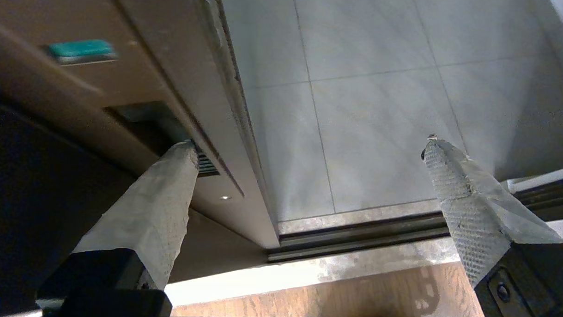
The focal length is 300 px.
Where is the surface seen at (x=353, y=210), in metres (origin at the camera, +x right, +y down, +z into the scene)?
(0.308, 0.225, 1.287)

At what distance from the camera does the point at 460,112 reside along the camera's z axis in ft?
4.607

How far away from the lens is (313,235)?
1.216m

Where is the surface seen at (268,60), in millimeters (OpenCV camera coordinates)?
(-64, -481, 1494)

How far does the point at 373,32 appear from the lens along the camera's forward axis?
1.529 metres

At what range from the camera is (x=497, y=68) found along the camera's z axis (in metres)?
1.462

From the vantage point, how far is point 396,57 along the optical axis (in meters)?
1.483

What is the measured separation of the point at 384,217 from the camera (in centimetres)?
124.7

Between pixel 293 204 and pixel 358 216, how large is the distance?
27.8 centimetres

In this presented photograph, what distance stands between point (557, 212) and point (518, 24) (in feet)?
3.532

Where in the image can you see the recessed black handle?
[147, 116]

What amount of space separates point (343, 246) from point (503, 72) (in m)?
1.171

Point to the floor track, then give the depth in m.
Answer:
(359, 234), 1.200 m

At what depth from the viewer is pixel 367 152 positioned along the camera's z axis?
135.3 centimetres

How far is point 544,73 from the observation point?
4.767 feet

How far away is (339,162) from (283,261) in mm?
489
